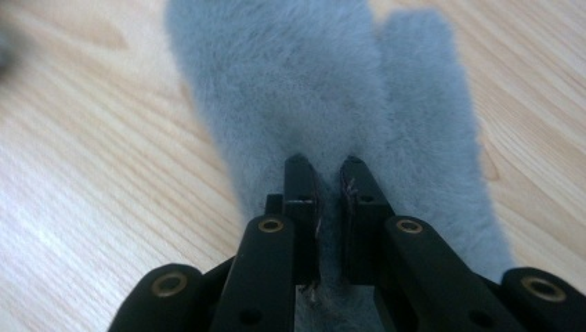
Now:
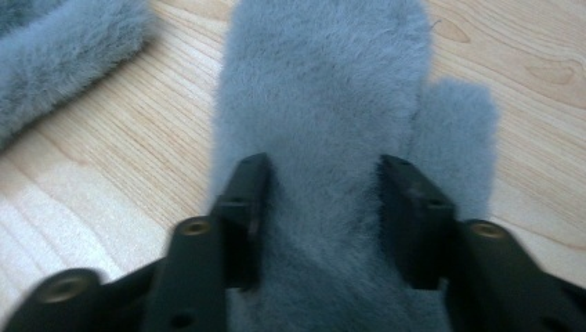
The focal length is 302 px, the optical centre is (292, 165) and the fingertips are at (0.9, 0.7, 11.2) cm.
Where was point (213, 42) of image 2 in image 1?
[89, 71]
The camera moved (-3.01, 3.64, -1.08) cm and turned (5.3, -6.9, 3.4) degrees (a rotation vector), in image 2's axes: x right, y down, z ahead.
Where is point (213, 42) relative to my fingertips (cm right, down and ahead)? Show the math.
In image 1: (89, 71)
Lens distortion: small
Corrected for the turn = (89, 71) rotated by (-5.3, 6.9, -3.4) degrees = (138, 116)
Parallax in x = 138 - 213 = -75 px
Pixels from centre = 138 - 292 = -154 px
Depth = (focal length · move right - pixels from centre · move ahead) / parallax = (302 · (-3.01) - (-154) · (-1.08)) / (-75) = (-909.02 - 166.32) / (-75) = -1075.34 / (-75) = 14.3 cm
Right of the camera = (x - centre x) · depth / focal length = (213 - 292) · 14.3 / 302 = -3.7 cm
Down from the camera = (y - centre y) · depth / focal length = (42 - 165) · 14.3 / 302 = -5.8 cm
From the fingertips = (right, down, depth) - fingertips = (-3.7, -5.8, 14.3) - (0.9, 0.7, 11.2) = (-4.6, -6.5, 3.1) cm
Between the fingers? no
